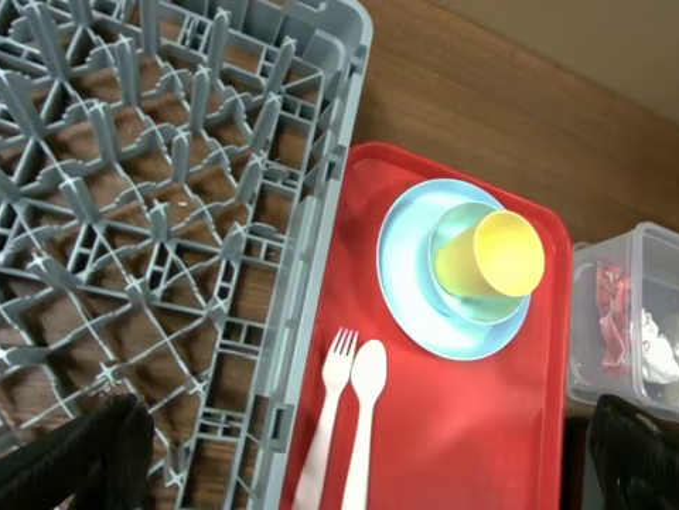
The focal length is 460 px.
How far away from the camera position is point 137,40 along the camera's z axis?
408mm

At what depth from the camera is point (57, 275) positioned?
0.327 meters

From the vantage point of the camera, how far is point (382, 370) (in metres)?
0.415

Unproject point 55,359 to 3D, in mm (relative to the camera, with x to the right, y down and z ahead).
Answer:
(-202, 74, 340)

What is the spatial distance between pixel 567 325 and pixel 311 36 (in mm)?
402

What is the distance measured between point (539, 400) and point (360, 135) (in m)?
0.339

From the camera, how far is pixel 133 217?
0.375m

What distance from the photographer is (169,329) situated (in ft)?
1.201

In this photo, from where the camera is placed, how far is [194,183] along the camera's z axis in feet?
1.306

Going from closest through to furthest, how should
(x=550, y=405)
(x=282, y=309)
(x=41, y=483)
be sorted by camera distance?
(x=41, y=483) → (x=282, y=309) → (x=550, y=405)

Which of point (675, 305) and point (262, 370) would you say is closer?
point (262, 370)

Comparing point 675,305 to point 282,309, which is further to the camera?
point 675,305

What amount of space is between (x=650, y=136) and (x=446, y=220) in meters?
0.441

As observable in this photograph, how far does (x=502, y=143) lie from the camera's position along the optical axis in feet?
1.771

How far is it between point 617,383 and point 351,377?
0.270 m

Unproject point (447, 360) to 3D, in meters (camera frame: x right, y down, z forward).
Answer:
(0.108, 0.104, 0.448)

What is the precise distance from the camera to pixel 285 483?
0.369 m

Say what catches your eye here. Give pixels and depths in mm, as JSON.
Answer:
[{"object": "pale bowl", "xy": [447, 231], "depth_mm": 430}]
